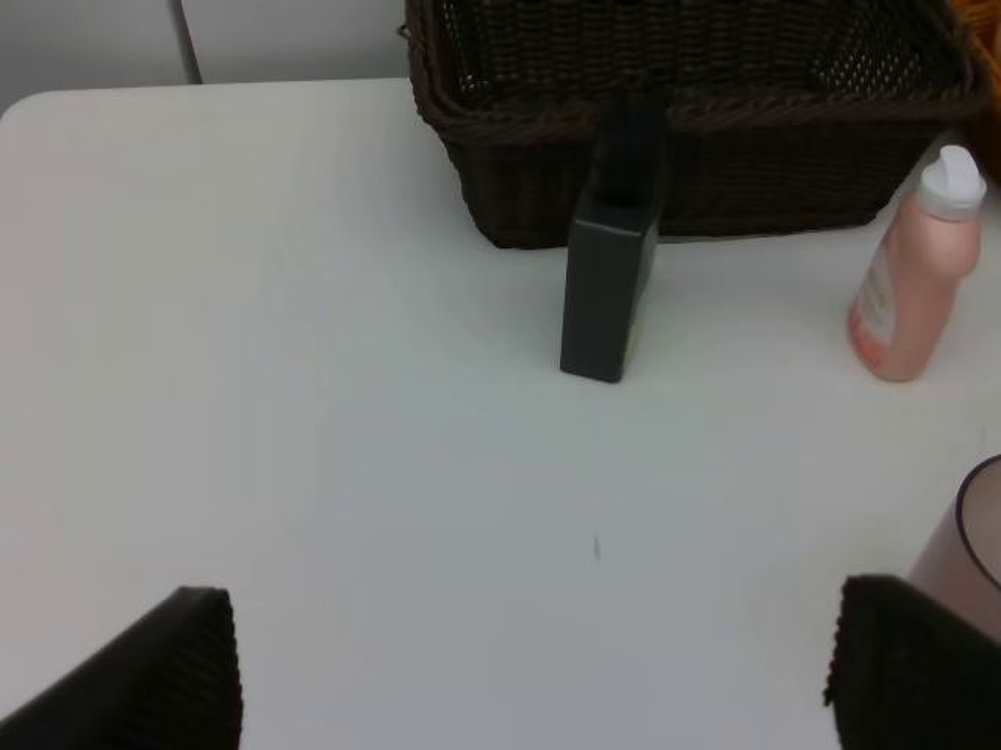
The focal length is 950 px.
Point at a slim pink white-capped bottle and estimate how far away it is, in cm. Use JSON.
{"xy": [906, 299], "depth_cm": 45.2}
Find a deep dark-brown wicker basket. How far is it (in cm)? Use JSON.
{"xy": [751, 174], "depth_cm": 51.1}
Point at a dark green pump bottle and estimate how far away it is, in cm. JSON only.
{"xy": [609, 299], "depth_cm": 43.6}
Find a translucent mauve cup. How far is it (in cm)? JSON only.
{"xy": [978, 533], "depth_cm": 34.4}
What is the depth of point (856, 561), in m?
0.422
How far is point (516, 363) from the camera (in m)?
0.494
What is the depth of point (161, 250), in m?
0.545
